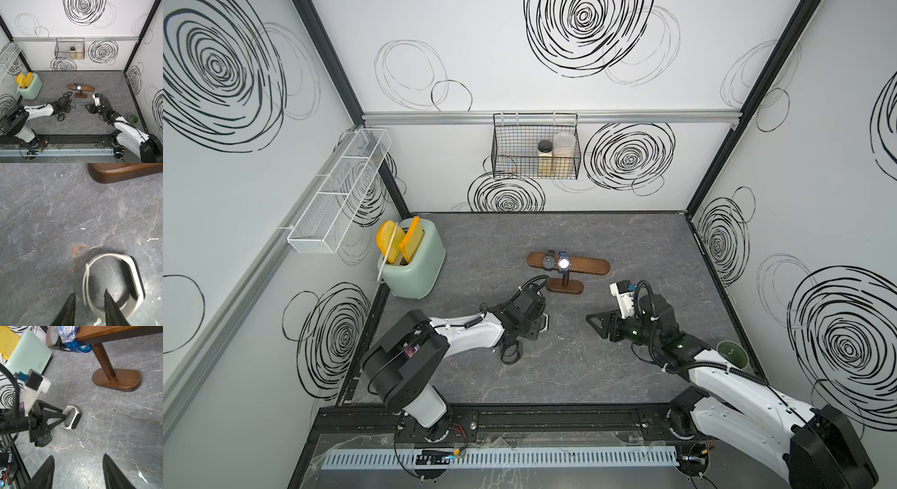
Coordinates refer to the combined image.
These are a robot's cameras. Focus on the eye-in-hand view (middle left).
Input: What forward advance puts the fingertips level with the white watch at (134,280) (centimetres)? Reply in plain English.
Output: The gripper's remaining advance to be level with the white watch at (134,280) is 0.7 cm.
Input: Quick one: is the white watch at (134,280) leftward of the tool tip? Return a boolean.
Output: False
